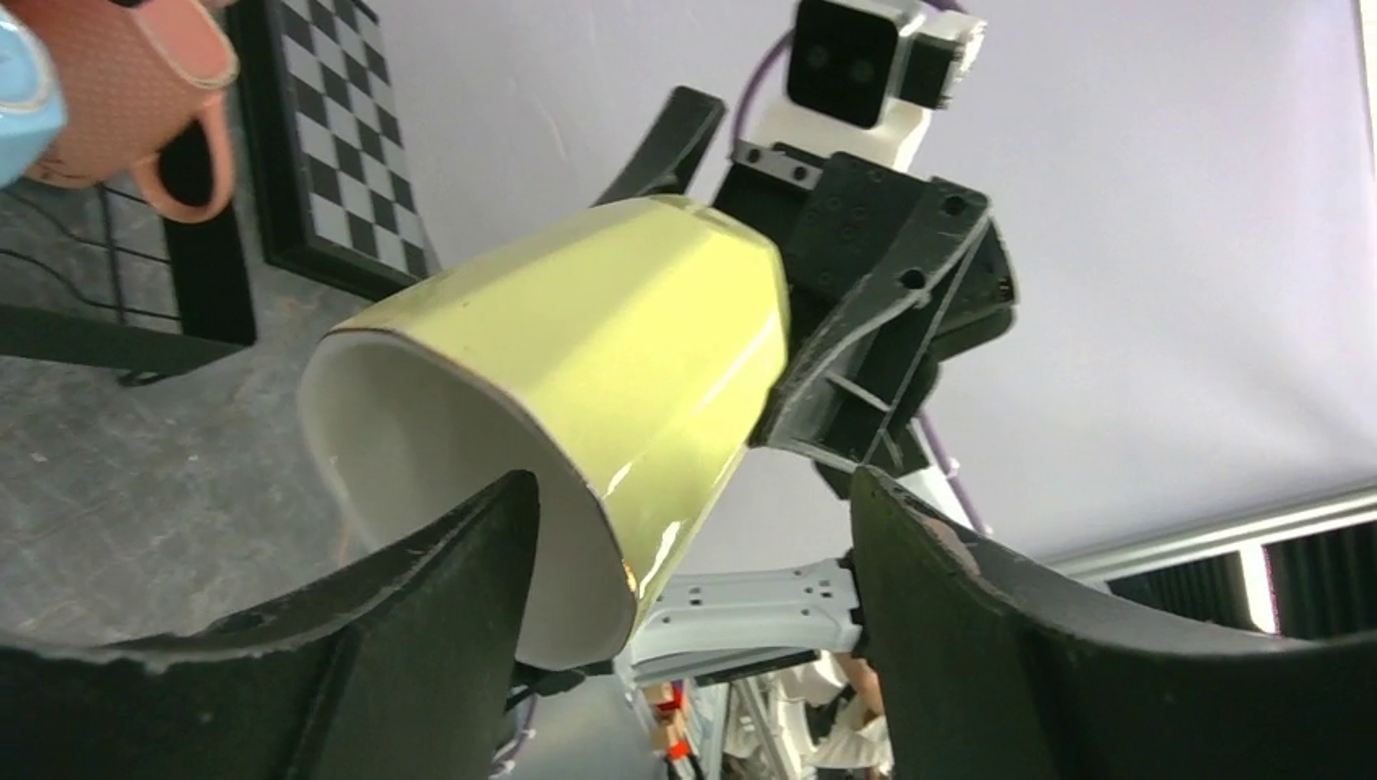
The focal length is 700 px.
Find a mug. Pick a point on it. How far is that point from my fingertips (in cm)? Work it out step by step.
Where the fingertips would meet: pixel (690, 480), depth ≈ 14.9 cm
Mug: pixel (570, 361), depth ≈ 12.1 cm
Ahead = object depth - fingertip depth = 12.1 - 14.9 = -2.8 cm
Right of the fingertips ≈ -2.0 cm
Down from the fingertips ≈ -2.4 cm
Straight-line distance = √(ahead² + right² + down²) = √((-2.8)² + (-2.0)² + (-2.4)²) = 4.2 cm
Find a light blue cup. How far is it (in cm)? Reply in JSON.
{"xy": [41, 101], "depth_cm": 24.9}
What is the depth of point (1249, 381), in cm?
75.5
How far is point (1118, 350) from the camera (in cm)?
76.1
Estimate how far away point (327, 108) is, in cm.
58.2
